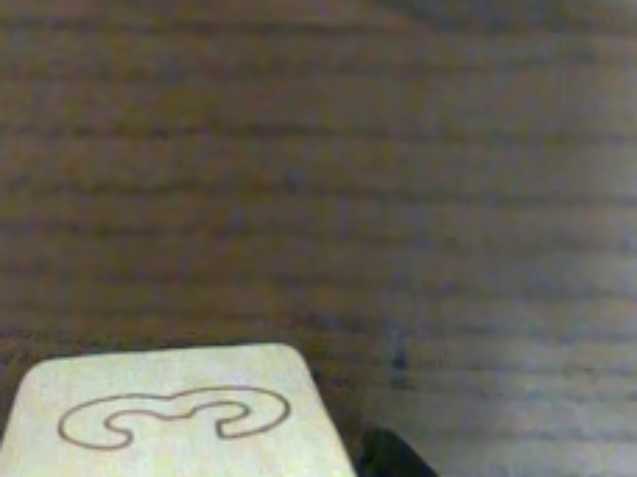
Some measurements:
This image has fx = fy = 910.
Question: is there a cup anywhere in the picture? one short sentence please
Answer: no, there's no cup in view.

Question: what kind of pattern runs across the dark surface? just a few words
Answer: dark horizontal wood grain lines

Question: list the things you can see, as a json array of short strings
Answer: ["pale wooden piece with rounded corners", "dark brown wood-grain surface", "small black object at the bottom edge"]

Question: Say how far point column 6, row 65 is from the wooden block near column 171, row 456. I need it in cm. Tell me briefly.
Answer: Close to 4.0 cm.

